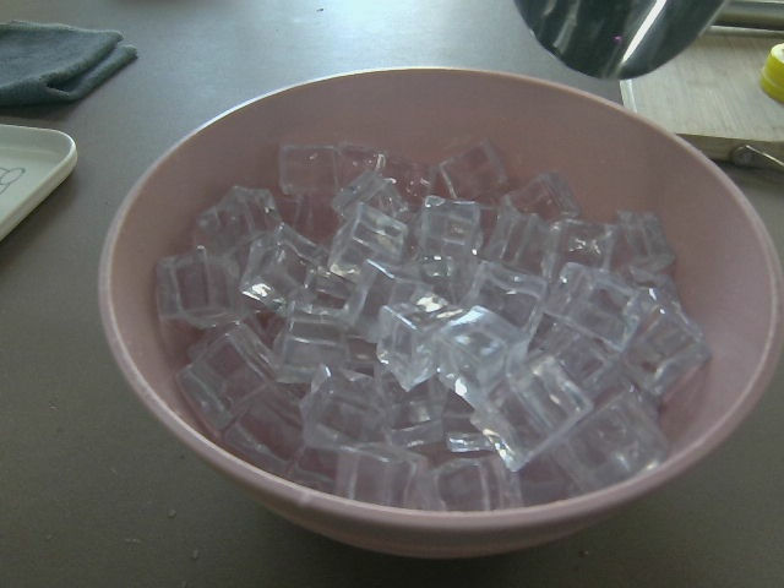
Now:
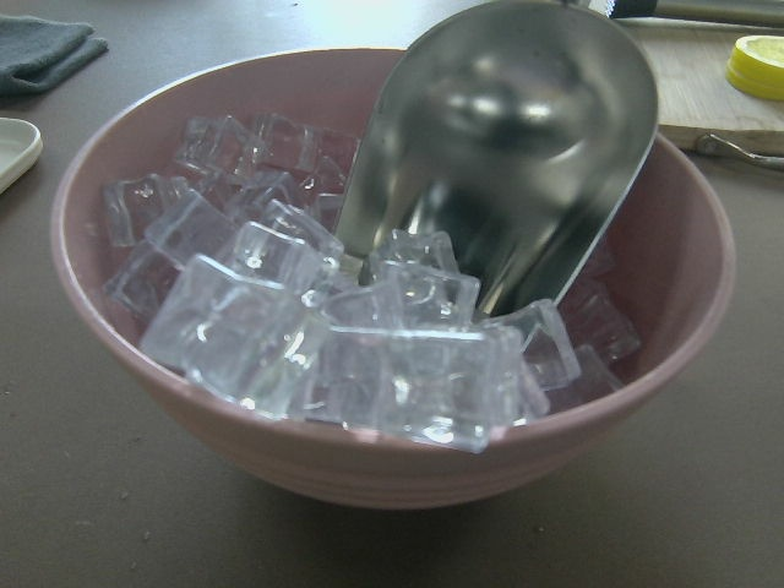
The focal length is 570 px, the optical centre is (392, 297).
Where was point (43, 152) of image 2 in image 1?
[78, 162]
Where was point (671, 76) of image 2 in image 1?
[704, 84]
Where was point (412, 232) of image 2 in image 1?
moved
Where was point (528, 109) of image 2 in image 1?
moved
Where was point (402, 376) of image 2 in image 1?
moved
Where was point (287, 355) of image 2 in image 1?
moved
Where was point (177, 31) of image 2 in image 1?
[204, 37]
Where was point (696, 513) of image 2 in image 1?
[742, 538]
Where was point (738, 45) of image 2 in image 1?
[773, 53]
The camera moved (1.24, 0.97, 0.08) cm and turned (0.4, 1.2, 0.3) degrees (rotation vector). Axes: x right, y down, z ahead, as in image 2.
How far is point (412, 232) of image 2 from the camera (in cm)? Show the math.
In image 1: it moved, so can't triangulate
Estimated depth ≈ 21.2 cm
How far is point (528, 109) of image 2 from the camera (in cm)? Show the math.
In image 1: it moved, so can't triangulate
Estimated depth ≈ 20.1 cm
